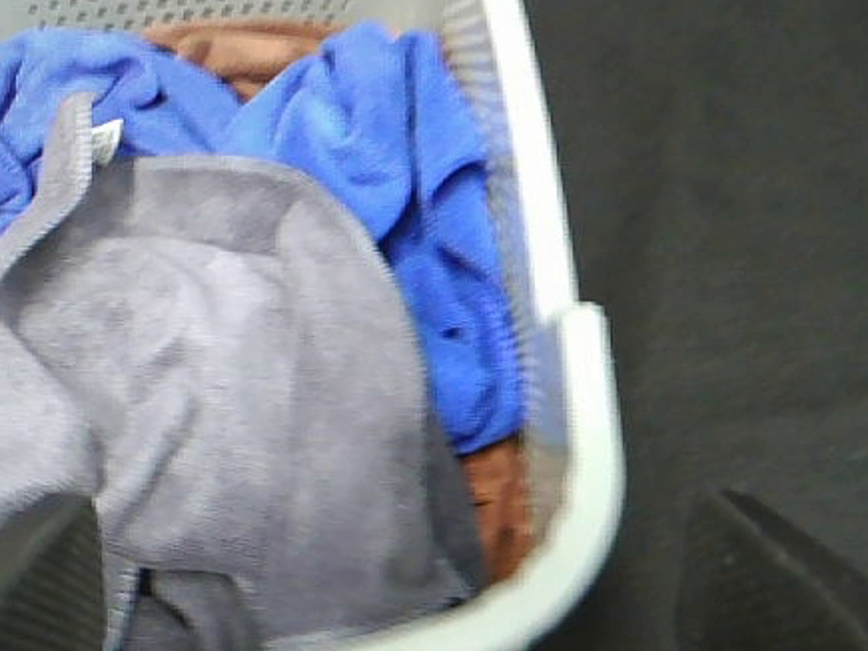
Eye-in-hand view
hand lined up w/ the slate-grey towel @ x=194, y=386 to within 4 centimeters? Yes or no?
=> no
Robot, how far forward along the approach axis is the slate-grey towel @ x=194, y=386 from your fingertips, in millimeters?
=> 203 millimeters
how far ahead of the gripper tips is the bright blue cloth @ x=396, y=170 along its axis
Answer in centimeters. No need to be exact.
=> 29 centimeters
